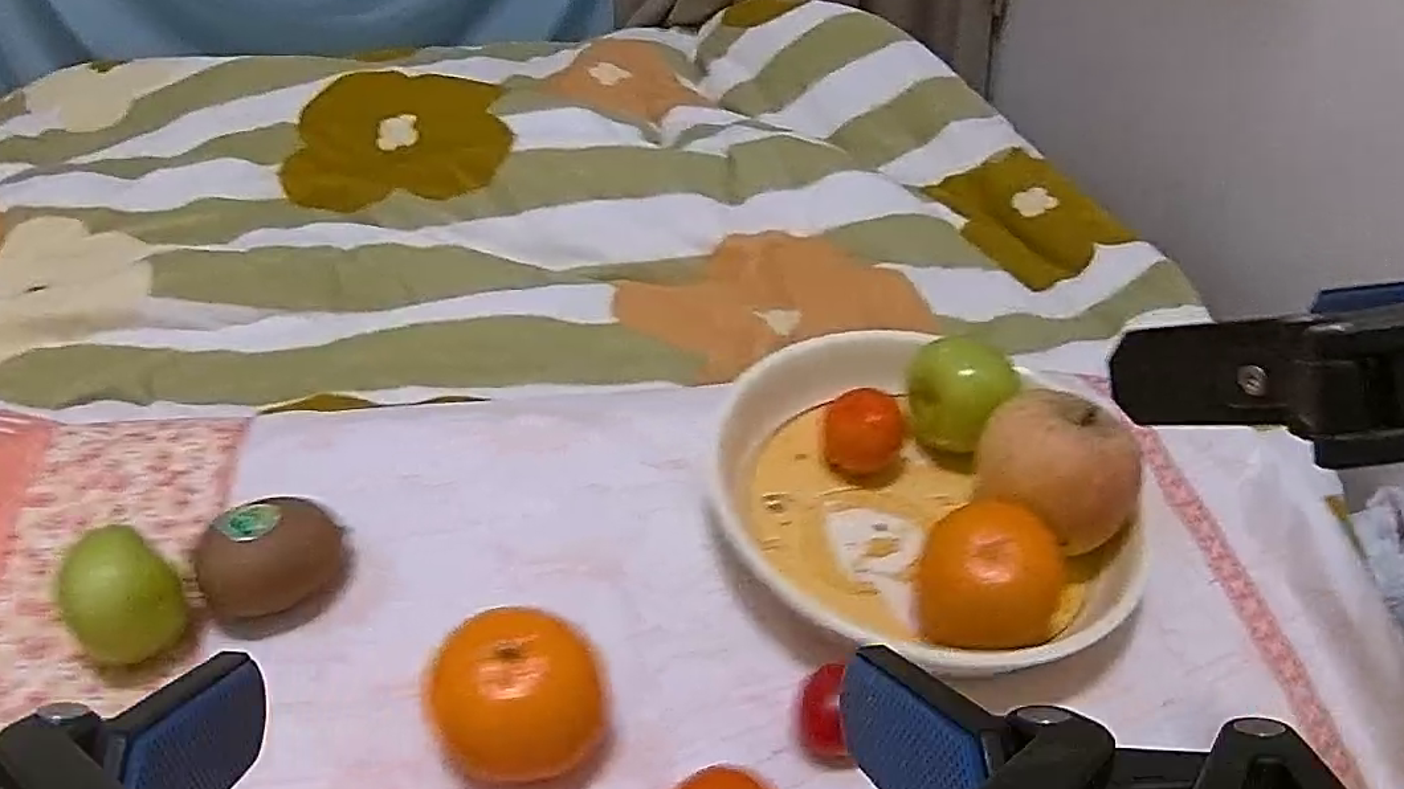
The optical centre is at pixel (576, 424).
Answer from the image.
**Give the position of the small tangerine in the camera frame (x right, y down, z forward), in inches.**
(5.2, -0.2, 16.1)

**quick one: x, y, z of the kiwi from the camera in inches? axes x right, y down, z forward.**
(-4.2, 1.7, 14.2)

